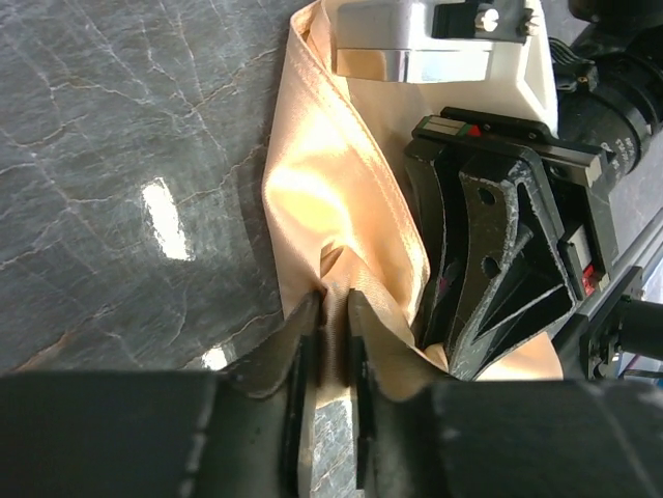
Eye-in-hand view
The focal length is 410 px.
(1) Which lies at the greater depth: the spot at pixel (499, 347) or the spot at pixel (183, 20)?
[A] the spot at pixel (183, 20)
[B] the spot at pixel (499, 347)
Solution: B
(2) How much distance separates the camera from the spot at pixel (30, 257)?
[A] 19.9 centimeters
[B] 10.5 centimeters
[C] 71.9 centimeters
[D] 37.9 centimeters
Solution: B
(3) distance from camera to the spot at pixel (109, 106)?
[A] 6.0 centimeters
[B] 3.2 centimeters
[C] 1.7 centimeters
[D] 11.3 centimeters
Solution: D
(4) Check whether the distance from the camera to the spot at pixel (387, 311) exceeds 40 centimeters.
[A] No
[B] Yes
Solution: A
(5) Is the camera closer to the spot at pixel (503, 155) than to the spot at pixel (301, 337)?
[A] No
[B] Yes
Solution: A
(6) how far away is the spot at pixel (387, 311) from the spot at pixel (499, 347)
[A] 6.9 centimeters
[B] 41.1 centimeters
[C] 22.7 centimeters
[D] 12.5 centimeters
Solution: A
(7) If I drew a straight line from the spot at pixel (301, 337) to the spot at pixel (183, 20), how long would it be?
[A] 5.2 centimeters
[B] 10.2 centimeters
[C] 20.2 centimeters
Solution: B
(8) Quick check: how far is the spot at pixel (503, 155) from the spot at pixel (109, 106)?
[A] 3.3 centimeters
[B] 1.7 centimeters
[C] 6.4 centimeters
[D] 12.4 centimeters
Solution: D
